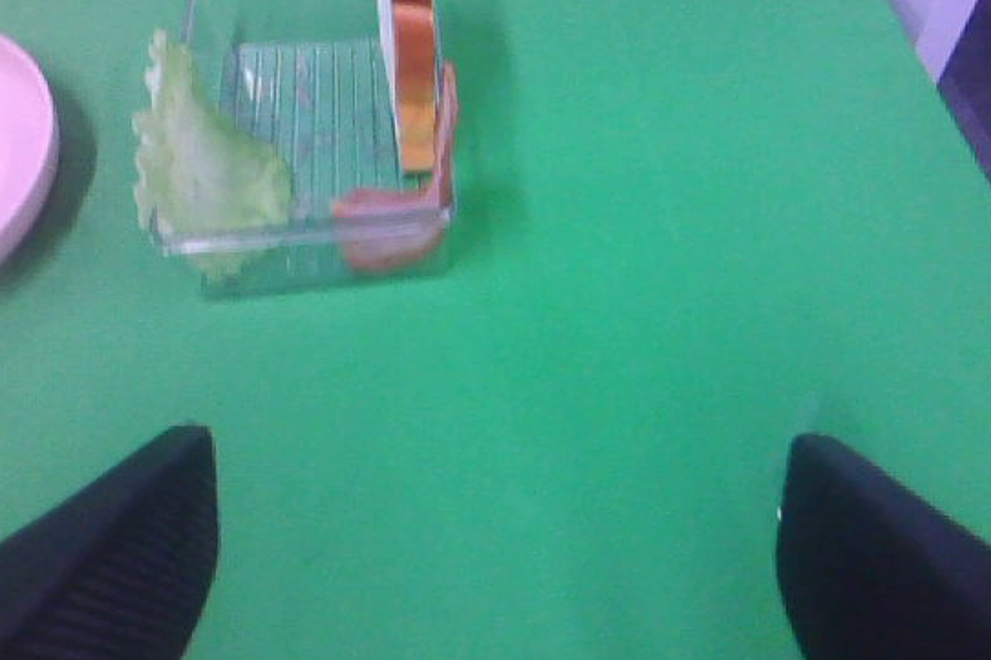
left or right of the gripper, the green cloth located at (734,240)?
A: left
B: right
B

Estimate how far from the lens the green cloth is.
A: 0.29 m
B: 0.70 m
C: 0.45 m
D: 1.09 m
C

